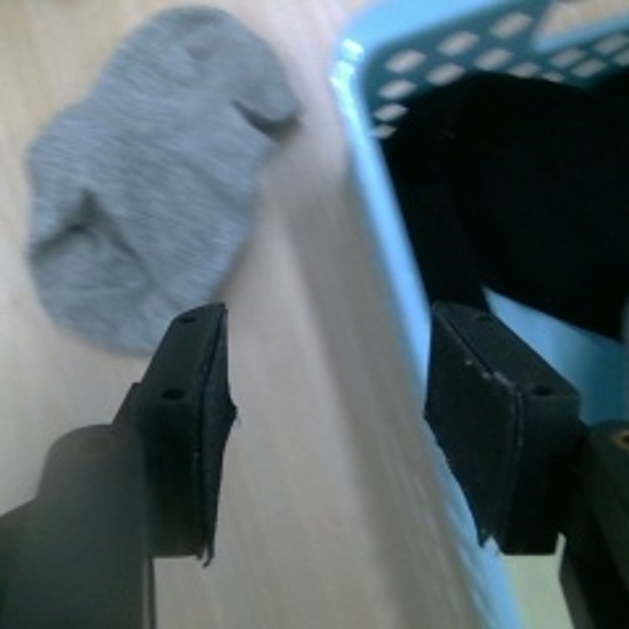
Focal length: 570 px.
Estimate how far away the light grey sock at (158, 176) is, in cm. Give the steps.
Physical size ≈ 7.6 cm
Opposite edges: (53, 123), (250, 222)
Size in pixels = √((250 - 53)² + (222 - 123)²) = 220 px
Distance from the camera = focal length · physical size / size in pixels = 570 · 7.6 / 220 = 19.7 cm
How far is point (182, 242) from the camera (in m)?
0.203
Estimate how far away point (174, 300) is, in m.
0.213
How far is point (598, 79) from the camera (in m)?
0.209
